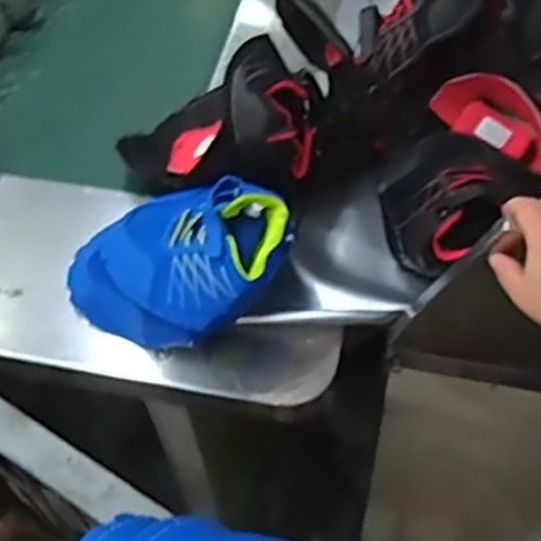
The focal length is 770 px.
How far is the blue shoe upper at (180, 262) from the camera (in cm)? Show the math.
Edges: (92, 326), (283, 199)
True size ~ 23.3 cm
Size in pixels = sqrt((283 - 92)**2 + (326 - 199)**2) = 229 px
Distance = focal length * true size / size in pixels = 770 * 23.3 / 229 = 78.3 cm
